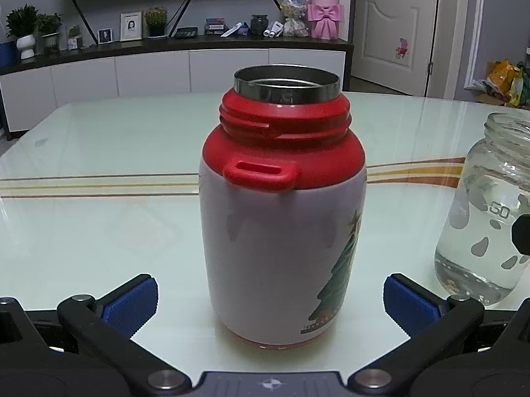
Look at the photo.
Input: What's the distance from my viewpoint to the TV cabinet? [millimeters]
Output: It's about 1493 millimeters away.
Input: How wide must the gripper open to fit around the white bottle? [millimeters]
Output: The white bottle: about 70 millimeters.
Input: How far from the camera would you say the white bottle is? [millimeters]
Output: Somewhere near 132 millimeters.
